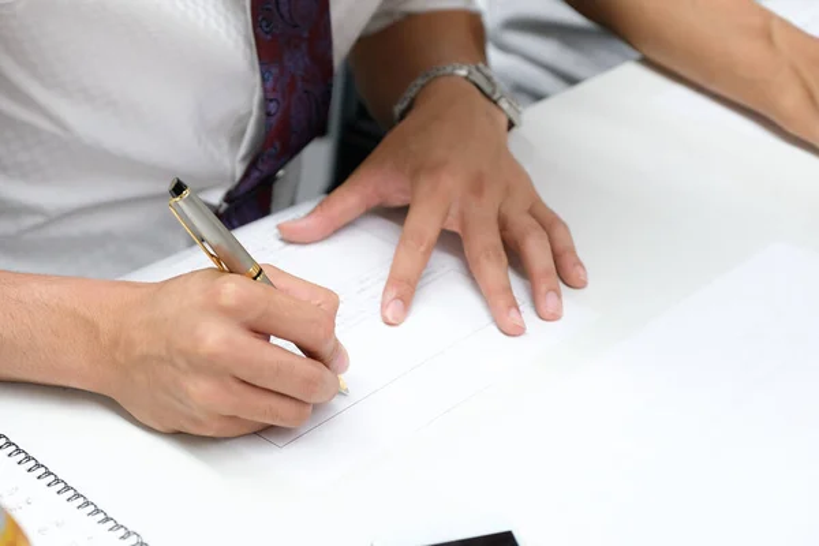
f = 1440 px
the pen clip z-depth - 63.8 cm.
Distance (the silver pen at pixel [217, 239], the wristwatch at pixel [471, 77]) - 32.6 cm.
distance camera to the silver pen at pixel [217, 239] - 63.5 cm.
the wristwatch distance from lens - 91.6 cm.
